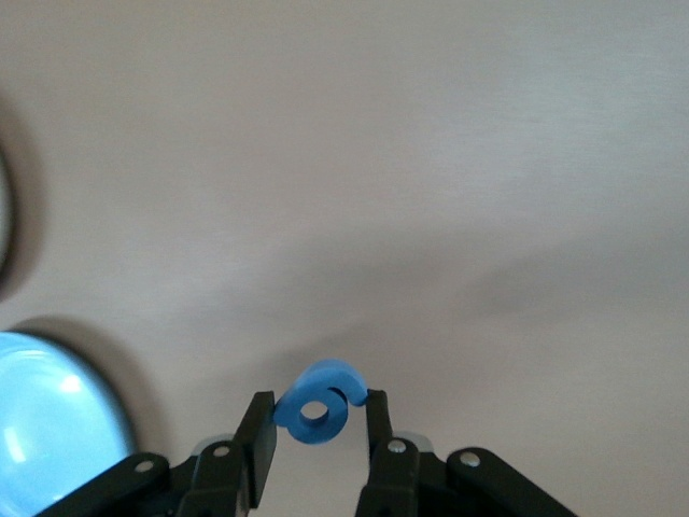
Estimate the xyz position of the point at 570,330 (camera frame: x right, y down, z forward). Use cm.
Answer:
(12.6, 3.9, 23.3)

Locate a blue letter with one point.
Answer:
[318, 404]

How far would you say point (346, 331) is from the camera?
0.261m

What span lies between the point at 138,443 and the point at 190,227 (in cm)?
16.8

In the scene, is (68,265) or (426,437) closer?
(426,437)

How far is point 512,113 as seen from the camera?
8.83 inches

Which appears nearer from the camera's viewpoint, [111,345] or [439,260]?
[439,260]

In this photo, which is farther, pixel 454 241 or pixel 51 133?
pixel 51 133

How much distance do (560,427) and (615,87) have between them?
0.189 m

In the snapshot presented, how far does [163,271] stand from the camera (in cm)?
28.2

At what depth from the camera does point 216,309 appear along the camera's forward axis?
0.278m

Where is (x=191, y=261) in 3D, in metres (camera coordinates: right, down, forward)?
(-0.104, 0.001, 0.277)

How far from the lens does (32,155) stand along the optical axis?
0.958 feet

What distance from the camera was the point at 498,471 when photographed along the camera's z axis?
0.103m

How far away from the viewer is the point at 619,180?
21.8 centimetres

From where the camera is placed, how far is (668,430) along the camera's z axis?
22.9 cm

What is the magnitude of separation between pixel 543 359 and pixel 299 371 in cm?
14.8

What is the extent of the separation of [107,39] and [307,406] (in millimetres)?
267
